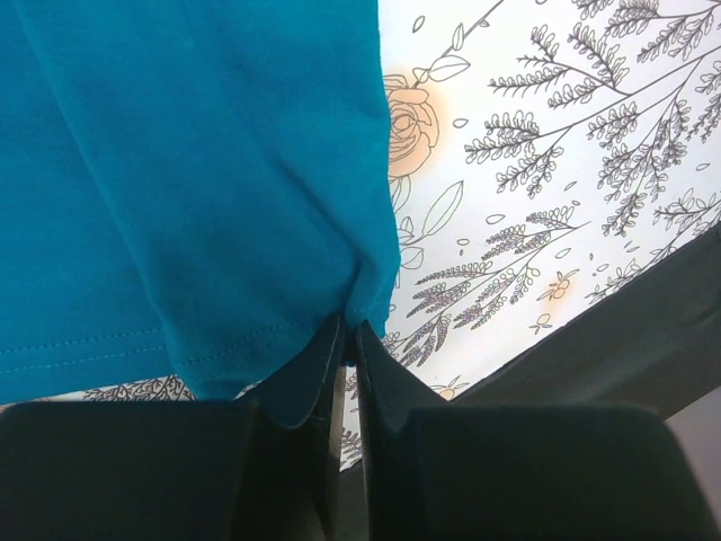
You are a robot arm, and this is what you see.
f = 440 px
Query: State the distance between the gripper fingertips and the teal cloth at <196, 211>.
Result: Approx. 62 mm.
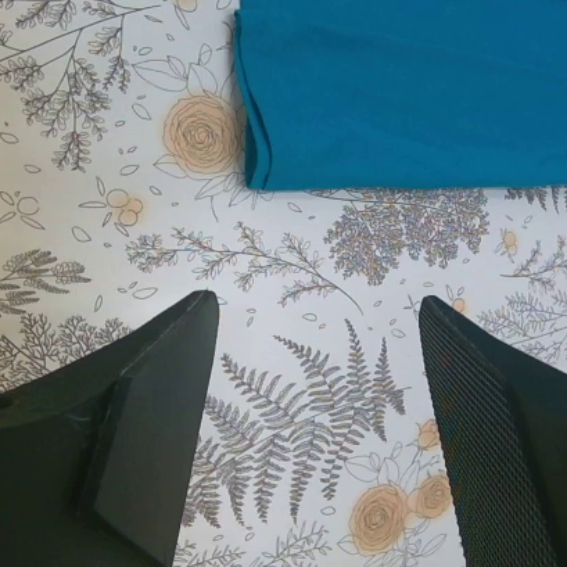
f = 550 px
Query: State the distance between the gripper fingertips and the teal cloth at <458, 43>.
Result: Approx. 249 mm.
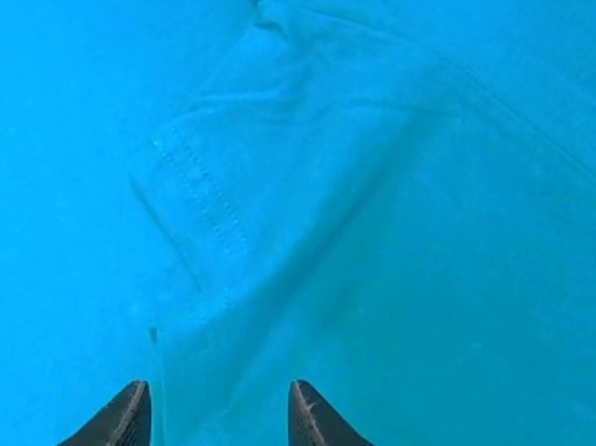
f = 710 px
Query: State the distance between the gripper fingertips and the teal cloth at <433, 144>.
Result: Approx. 109 mm.
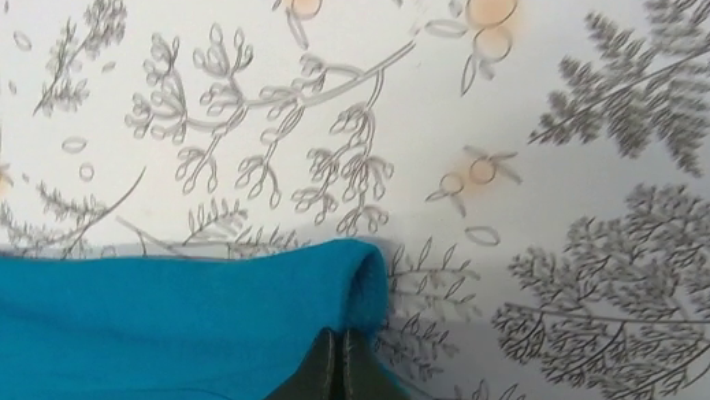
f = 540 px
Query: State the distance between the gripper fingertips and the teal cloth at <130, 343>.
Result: Approx. 87 mm.
